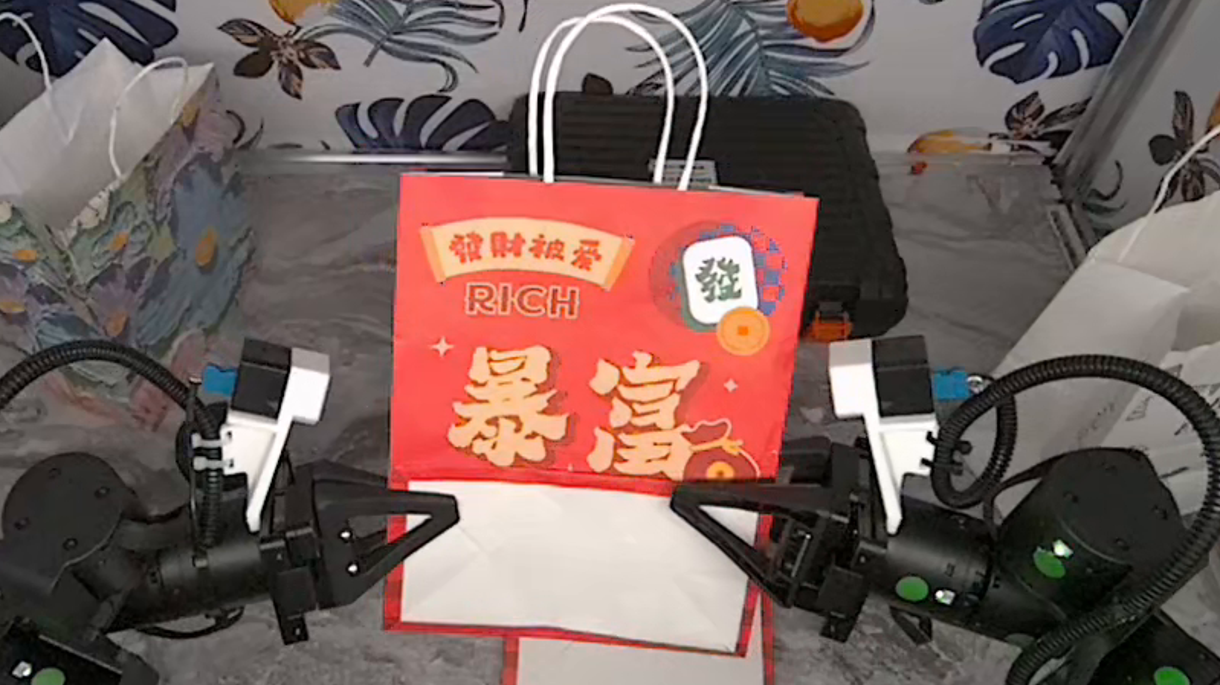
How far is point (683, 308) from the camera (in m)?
0.588
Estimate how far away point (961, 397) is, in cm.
54.5
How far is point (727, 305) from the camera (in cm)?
58.4
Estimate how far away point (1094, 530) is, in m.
0.496
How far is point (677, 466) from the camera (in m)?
0.614
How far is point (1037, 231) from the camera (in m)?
1.190
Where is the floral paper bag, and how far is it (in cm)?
(112, 186), 85.7 cm
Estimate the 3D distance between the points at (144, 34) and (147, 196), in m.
0.329
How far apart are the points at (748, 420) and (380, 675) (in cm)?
43.3
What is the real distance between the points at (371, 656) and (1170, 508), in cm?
58.7
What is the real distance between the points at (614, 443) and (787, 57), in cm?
69.6
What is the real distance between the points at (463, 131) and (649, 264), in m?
0.718
